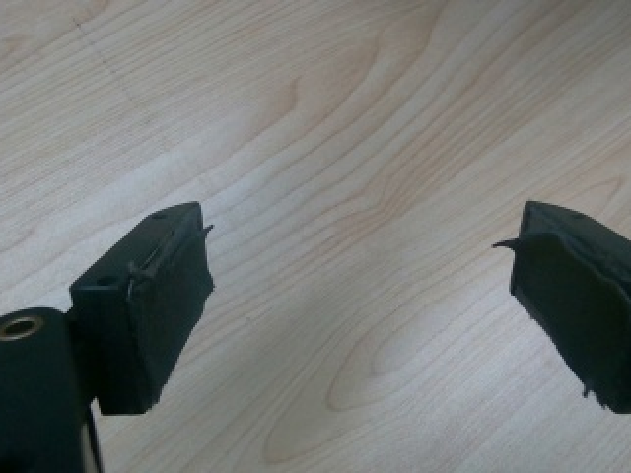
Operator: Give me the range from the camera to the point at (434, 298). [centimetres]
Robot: 18.2
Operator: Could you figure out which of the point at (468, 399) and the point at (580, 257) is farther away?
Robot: point at (468, 399)
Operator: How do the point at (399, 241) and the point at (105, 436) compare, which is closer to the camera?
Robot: point at (105, 436)
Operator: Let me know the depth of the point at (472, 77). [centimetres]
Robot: 21.8
